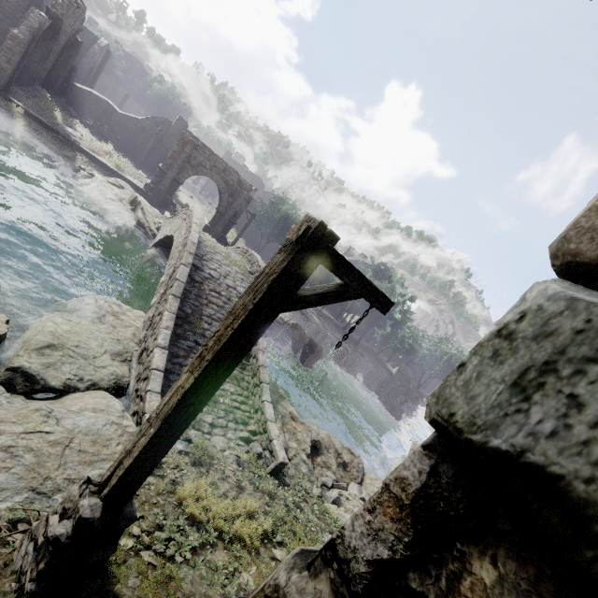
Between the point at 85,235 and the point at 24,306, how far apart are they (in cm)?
865

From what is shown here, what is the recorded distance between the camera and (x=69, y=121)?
80.3 ft

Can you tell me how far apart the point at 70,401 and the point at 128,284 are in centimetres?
1057

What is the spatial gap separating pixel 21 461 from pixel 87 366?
2.98 meters

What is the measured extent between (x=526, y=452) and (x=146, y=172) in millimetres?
38890

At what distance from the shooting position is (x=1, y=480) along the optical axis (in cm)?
402

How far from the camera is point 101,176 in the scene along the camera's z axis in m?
21.9

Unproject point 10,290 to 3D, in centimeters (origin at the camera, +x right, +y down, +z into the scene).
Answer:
(-883, -27, 916)

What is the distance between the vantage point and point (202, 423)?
8.22m

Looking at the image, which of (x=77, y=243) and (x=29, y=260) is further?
(x=77, y=243)

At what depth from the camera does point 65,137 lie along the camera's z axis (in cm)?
2127

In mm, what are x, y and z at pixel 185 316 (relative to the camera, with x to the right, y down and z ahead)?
(-3948, 601, 10398)

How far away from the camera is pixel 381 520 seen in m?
0.97

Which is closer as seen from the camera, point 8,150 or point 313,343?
point 8,150

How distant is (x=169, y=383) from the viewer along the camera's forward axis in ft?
27.5

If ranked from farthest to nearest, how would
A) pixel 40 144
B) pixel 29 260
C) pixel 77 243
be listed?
1. pixel 40 144
2. pixel 77 243
3. pixel 29 260

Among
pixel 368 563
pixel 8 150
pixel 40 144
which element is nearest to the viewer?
pixel 368 563

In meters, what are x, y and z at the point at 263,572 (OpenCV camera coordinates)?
(-0.59, 4.50, 4.92)

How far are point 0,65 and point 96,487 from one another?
28109 mm

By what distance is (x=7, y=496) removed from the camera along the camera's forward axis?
12.9ft

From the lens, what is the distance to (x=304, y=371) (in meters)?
24.1

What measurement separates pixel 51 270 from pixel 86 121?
24.0m

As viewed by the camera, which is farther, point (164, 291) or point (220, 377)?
point (164, 291)
